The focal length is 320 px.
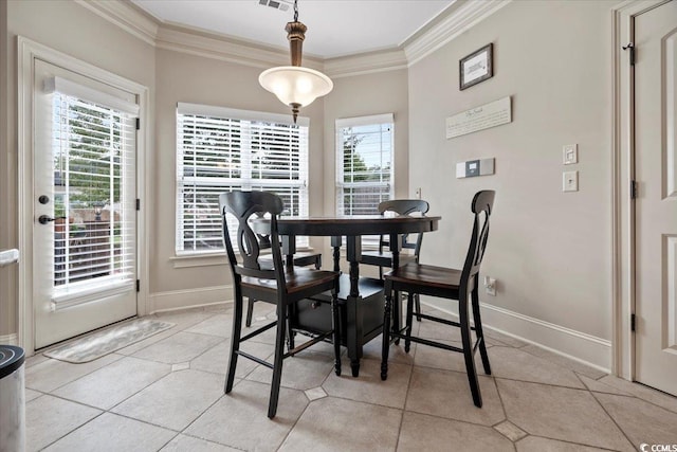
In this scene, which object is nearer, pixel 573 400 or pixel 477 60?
pixel 573 400

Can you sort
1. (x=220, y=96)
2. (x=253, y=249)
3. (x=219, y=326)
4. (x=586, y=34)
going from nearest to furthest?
(x=253, y=249) < (x=586, y=34) < (x=219, y=326) < (x=220, y=96)

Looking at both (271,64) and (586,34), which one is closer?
(586,34)

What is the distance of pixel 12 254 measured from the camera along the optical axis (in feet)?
3.51

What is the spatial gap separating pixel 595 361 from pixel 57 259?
12.0 feet

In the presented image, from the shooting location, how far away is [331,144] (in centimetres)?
372

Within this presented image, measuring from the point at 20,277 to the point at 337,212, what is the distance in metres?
2.70

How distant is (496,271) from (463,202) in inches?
26.0

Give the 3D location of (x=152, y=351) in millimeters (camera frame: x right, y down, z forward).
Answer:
(-1264, 857, 2166)

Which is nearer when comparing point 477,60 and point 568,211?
point 568,211

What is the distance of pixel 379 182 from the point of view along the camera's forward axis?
3594 millimetres

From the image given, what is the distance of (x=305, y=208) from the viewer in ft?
12.1

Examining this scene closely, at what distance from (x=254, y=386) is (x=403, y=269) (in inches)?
42.5

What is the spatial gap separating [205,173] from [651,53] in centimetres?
342

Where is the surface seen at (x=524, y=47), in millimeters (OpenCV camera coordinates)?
(1353, -1303, 2318)

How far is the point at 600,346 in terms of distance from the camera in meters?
1.93

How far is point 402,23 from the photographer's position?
299 cm

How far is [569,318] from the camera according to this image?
82.0 inches

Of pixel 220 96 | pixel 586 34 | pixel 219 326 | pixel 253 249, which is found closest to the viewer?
pixel 253 249

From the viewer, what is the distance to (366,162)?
3637 millimetres

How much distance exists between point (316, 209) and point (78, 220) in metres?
2.18

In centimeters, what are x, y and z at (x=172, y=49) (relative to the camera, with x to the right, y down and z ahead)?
(-160, -170, 307)

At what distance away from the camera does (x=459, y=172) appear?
2.85 meters
